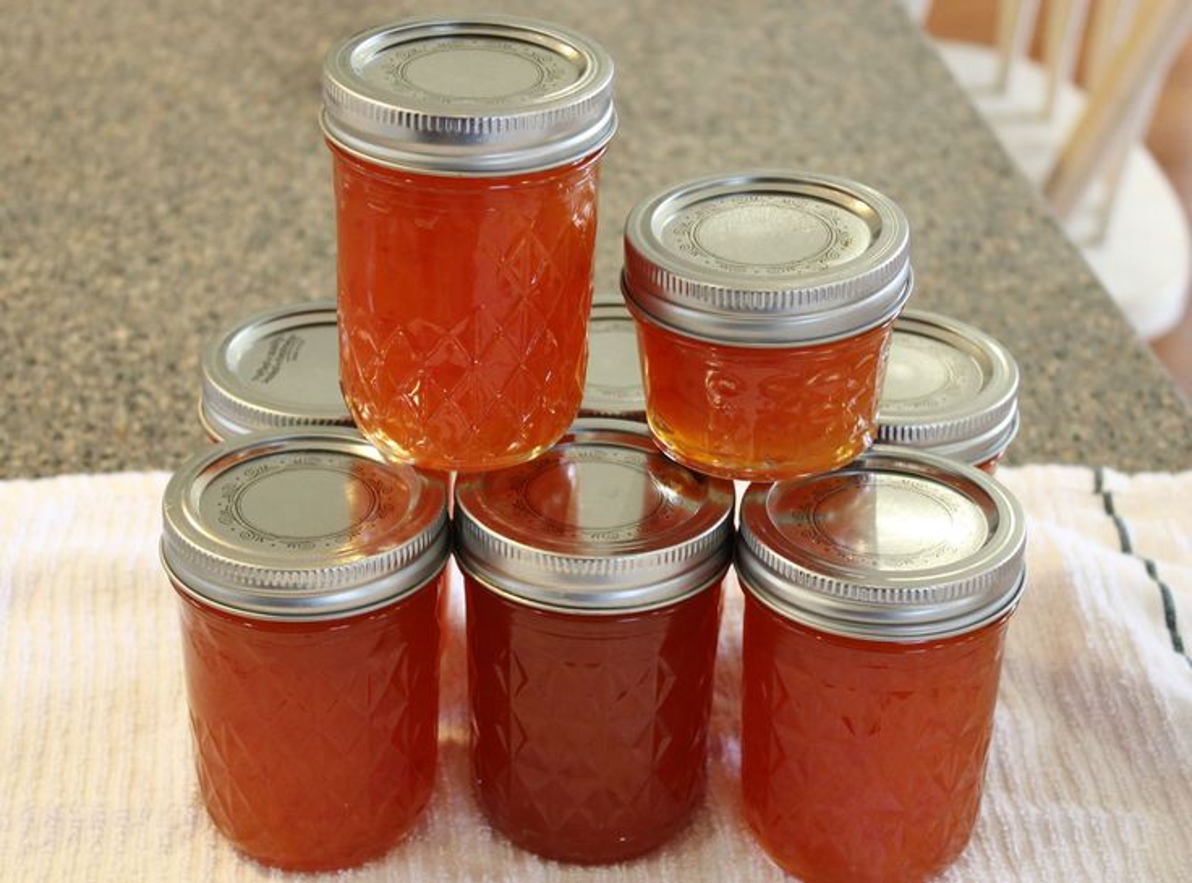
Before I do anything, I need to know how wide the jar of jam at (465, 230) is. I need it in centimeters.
6.4 centimeters
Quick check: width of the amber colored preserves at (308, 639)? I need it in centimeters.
6.6 centimeters
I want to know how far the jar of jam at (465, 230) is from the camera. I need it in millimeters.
658 millimeters
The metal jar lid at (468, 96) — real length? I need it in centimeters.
7.1 centimeters
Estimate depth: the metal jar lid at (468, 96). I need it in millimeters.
666 millimeters
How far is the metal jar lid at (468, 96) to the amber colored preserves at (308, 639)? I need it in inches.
5.6 inches
